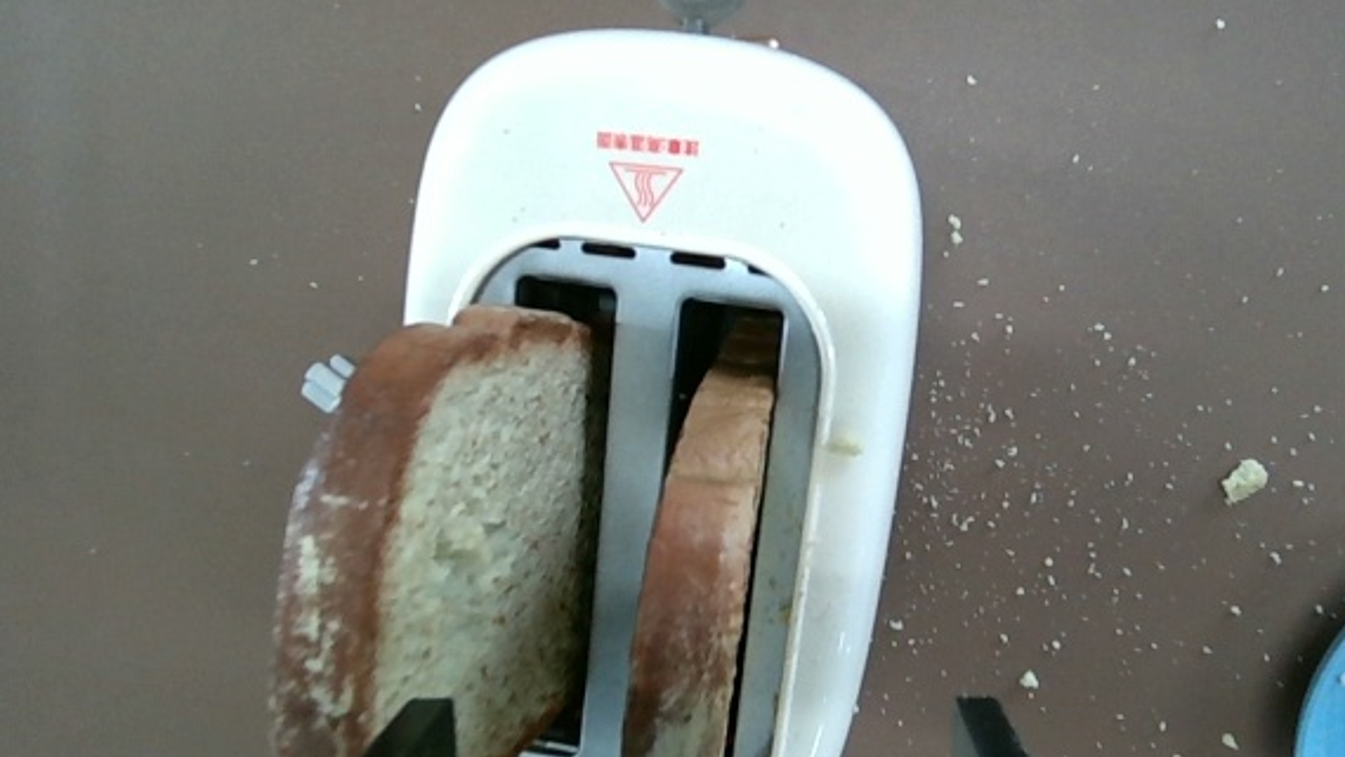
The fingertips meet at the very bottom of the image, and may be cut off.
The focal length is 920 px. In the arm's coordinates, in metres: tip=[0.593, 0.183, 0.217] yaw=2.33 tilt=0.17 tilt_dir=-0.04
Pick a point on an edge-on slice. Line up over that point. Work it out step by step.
Edge-on slice: at (697, 628)
Spot straight below the gripper: (705, 723)
Gap right in the image ≈ -0.001 m
Gap up in the image ≈ 0.019 m
Image right, in the arm's axes = (cos(yaw), sin(yaw)) = (cos(2.33), sin(2.33)) = (-0.688, 0.725)
Image up, in the arm's axes = (-sin(yaw), cos(yaw)) = (-0.725, -0.688)
Move = gap right × image right + gap up × image up = -0.001 × (-0.688, 0.725) + 0.019 × (-0.725, -0.688) = (-0.013, -0.014) m
Target = tip + move = (0.593, 0.183) + (-0.013, -0.014) = (0.580, 0.169) m
Length of the move = √((-0.013)² + (-0.014)²) = 0.019 m
Lined up to begin with (within 0.02 m)? 0.019 < 0.02, so yes
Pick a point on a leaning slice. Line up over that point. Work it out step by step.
Leaning slice: at (451, 536)
Spot straight below the gripper: (705, 723)
Gap right in the image ≈ -0.051 m
Gap up in the image ≈ 0.029 m
Image right, in the arm's axes = (cos(yaw), sin(yaw)) = (cos(2.33), sin(2.33)) = (-0.688, 0.725)
Image up, in the arm's axes = (-sin(yaw), cos(yaw)) = (-0.725, -0.688)
Move = gap right × image right + gap up × image up = -0.051 × (-0.688, 0.725) + 0.029 × (-0.725, -0.688) = (0.014, -0.057) m
Target = tip + move = (0.593, 0.183) + (0.014, -0.057) = (0.607, 0.126) m
Length of the move = √(0.014² + (-0.057)²) = 0.059 m
Lined up to begin with (within 0.02 m)? 0.059 ≥ 0.02, so no
